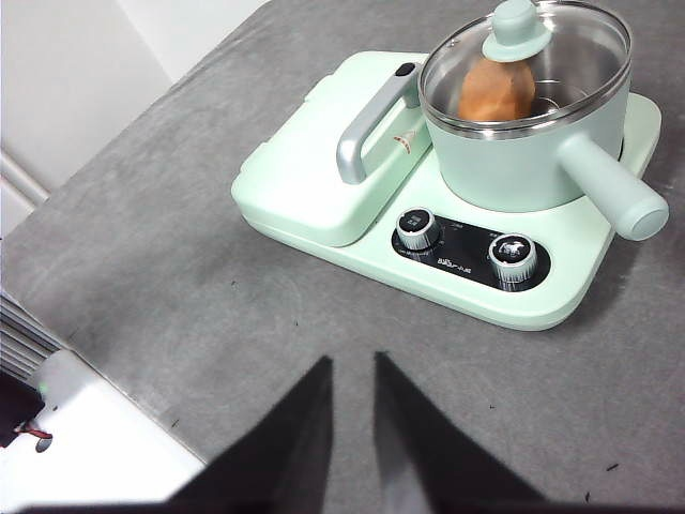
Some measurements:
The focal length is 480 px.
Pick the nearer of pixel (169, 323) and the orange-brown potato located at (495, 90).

The orange-brown potato located at (495, 90)

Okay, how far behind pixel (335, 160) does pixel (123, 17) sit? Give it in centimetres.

About 94.1 cm

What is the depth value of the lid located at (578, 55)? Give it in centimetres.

About 38.0 cm

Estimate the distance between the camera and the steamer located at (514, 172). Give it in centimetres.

About 36.4 cm

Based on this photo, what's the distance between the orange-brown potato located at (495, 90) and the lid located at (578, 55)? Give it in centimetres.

About 7.1 cm

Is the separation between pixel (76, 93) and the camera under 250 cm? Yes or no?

Yes

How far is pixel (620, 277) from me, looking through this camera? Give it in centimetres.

About 39.4 cm

